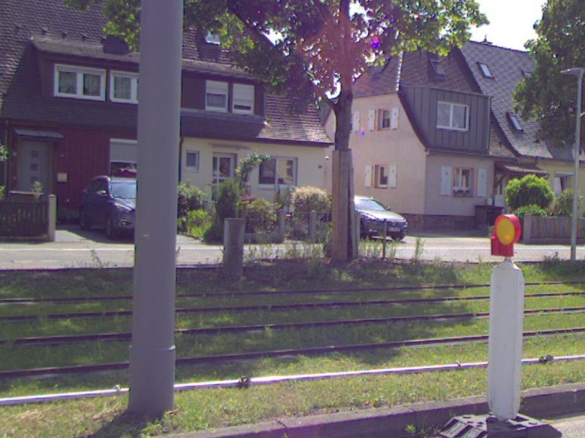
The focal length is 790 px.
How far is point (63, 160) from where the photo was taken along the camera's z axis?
90.6 ft

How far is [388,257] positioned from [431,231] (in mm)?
14472

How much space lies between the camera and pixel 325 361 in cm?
734

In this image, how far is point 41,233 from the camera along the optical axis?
844 inches

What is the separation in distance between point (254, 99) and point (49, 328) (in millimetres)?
23411

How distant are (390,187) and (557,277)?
20872 millimetres

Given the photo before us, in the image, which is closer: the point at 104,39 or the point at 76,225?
the point at 76,225

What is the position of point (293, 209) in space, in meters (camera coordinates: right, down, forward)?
(0.08, -0.29, 26.91)

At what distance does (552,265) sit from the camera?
17.7 m

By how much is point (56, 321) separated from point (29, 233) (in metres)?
12.6

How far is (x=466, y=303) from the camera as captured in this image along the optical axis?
11.9 metres

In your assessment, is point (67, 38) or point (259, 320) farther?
point (67, 38)

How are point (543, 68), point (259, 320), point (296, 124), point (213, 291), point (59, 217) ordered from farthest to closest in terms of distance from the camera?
point (296, 124) > point (59, 217) > point (543, 68) > point (213, 291) > point (259, 320)

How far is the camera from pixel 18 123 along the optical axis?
26770mm

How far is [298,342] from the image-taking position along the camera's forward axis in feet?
27.7

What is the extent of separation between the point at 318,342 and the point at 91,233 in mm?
15791

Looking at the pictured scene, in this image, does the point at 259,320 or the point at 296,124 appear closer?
the point at 259,320

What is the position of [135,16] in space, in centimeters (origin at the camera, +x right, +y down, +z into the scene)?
(-102, -127, 525)

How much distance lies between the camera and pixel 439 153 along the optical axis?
35513 millimetres

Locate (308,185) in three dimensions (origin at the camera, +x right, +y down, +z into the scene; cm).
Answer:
(60, -111, 2713)

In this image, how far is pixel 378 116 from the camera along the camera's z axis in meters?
38.0

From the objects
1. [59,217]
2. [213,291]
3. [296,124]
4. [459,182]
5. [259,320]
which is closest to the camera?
[259,320]

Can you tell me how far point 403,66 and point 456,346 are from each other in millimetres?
30998
